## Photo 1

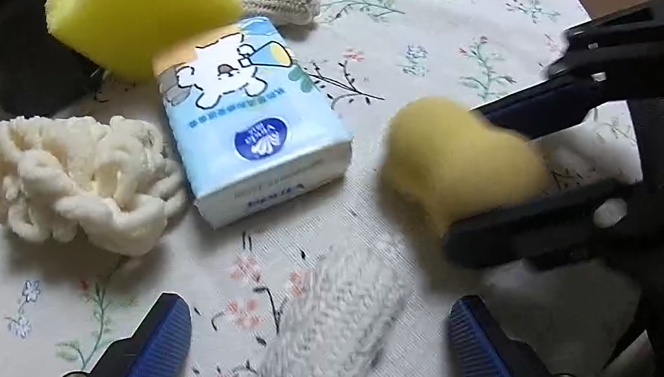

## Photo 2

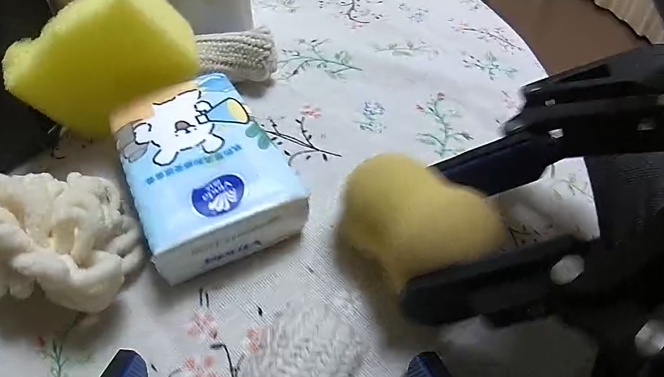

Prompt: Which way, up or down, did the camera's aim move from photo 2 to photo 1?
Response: down

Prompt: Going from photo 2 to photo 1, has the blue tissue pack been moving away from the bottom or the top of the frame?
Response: the bottom

